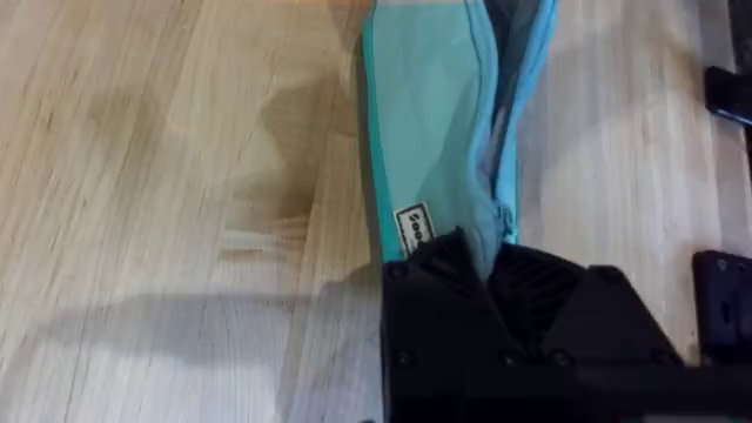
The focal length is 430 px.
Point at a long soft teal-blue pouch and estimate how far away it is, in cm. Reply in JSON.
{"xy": [455, 53], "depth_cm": 20.2}
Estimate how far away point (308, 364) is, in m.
0.24
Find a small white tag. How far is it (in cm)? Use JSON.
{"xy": [414, 217], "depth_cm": 20.9}
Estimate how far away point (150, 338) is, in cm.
21.9
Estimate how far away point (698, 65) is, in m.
0.39
